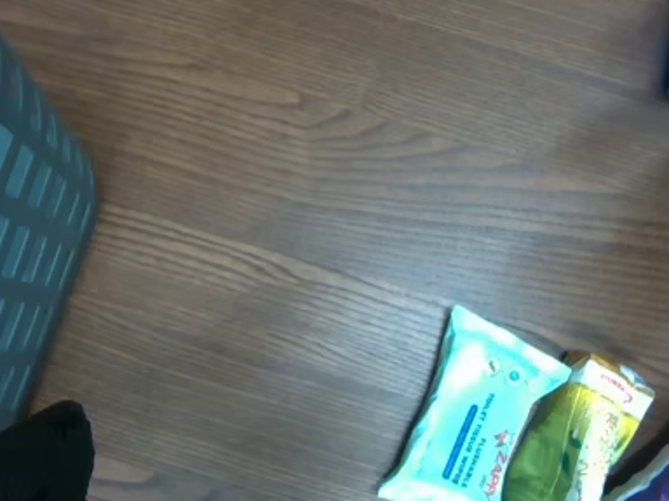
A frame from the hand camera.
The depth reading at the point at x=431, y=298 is 40.6 cm.
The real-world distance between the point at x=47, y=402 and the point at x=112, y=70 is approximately 24.1 cm.
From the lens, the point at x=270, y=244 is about 41.1 cm away.
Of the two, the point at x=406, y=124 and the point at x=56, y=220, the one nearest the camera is the point at x=56, y=220.
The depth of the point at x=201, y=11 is 44.5 cm.
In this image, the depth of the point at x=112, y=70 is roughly 43.4 cm.
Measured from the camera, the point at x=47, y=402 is 39.1 cm away.
